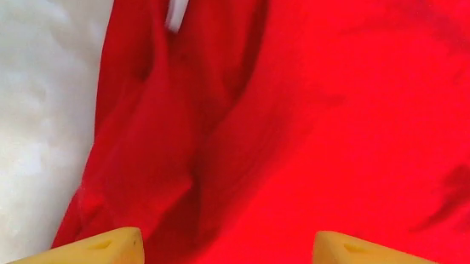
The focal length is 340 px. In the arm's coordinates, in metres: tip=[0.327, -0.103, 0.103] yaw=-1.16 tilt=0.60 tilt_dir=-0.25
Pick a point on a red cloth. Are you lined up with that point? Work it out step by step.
Red cloth: pixel (323, 94)
Spot straight below the gripper: (165, 193)
Offset right in the picture ≈ 0.094 m
Offset up in the picture ≈ 0.053 m
Picture right, in the arm's axes = (cos(yaw), sin(yaw)) = (cos(-1.16), sin(-1.16)) = (0.399, -0.917)
Picture up, in the arm's axes = (-sin(yaw), cos(yaw)) = (0.917, 0.399)
Move = offset right × picture right + offset up × picture up = 0.094 × (0.399, -0.917) + 0.053 × (0.917, 0.399) = (0.086, -0.065) m
Target = tip + move = (0.327, -0.103) + (0.086, -0.065) = (0.413, -0.168) m
Distance to move = √(0.086² + (-0.065)²) = 0.108 m
Lined up (within 0.02 m)? 0.108 ≥ 0.02, so no
